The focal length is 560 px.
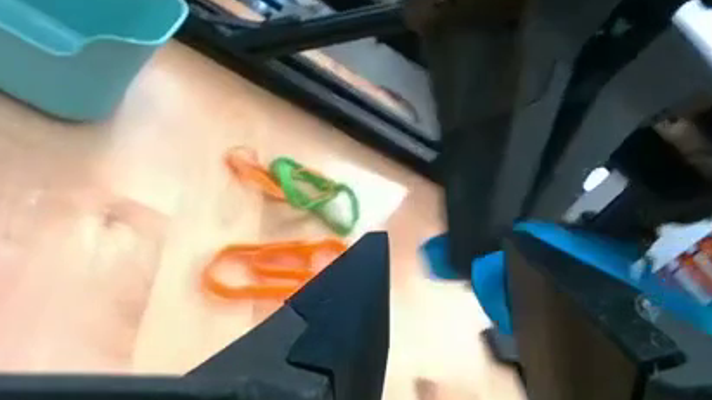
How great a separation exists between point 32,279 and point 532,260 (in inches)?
7.57

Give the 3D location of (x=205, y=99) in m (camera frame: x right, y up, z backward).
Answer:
(-0.103, 0.069, -0.388)

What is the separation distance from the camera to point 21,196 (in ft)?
0.779

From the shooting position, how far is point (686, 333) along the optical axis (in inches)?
2.53

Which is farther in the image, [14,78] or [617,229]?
[617,229]

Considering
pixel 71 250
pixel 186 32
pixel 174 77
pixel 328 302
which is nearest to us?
pixel 328 302

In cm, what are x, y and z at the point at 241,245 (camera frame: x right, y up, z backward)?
(-5.7, -2.2, -29.0)

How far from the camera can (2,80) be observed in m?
0.265

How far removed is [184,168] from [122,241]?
7.4 cm

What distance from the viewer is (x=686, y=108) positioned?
140 mm

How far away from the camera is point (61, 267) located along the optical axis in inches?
8.82

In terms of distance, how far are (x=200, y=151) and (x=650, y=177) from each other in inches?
9.68

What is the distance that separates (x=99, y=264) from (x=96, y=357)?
4.4 cm

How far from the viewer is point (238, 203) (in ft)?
1.058

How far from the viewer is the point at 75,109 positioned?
0.279 meters

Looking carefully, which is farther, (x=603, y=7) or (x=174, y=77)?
(x=174, y=77)

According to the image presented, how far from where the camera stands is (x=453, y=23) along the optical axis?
0.483ft

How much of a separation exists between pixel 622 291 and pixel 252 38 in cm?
40.8

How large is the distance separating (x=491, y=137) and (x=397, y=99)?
1.721 ft

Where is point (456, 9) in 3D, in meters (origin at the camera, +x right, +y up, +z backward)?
(0.026, 0.050, -0.143)

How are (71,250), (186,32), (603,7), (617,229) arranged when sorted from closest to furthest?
(603,7) < (71,250) < (186,32) < (617,229)

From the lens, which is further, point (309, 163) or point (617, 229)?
point (617, 229)

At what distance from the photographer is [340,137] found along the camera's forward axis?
0.479 m
